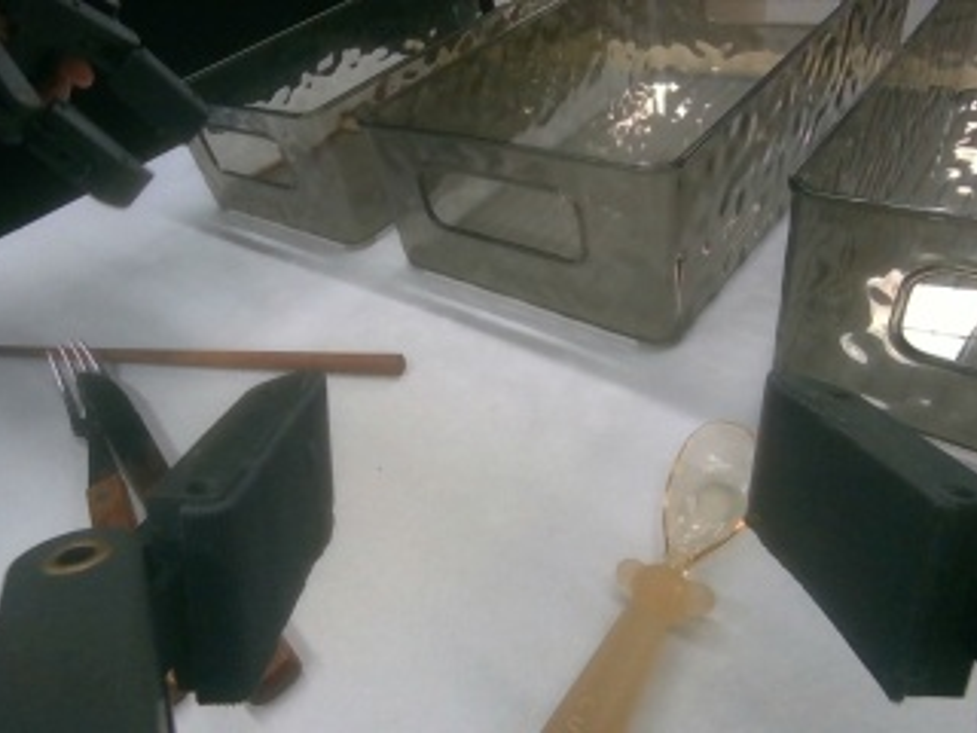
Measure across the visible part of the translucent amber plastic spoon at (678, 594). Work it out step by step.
Real span ≈ 2.6 cm
Edge pixels: (622, 568), (710, 609)
Span in pixels = √((710 − 622)² + (609 − 568)²) = 97 px
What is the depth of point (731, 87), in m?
0.416
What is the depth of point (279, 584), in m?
0.077
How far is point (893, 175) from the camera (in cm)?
28.1
